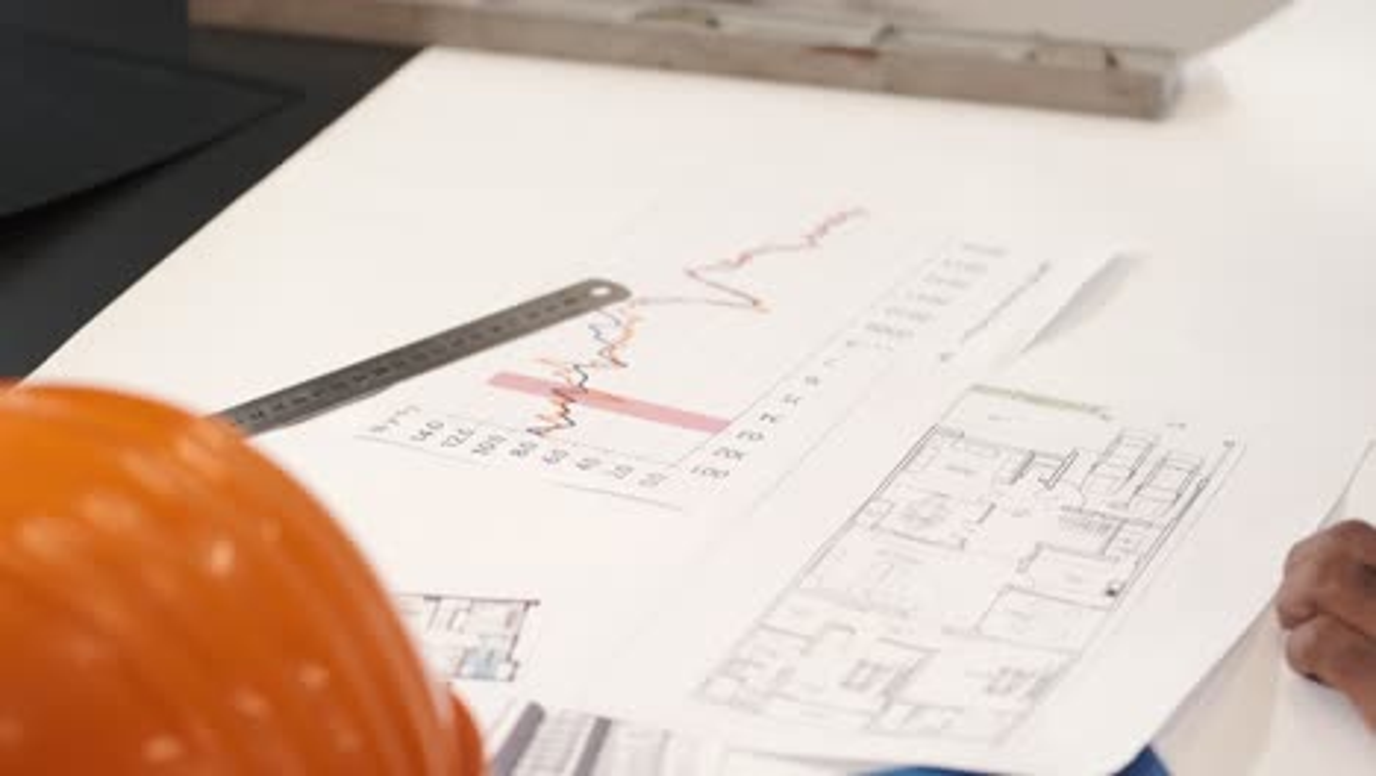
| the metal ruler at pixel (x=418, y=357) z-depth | 1.465 m |
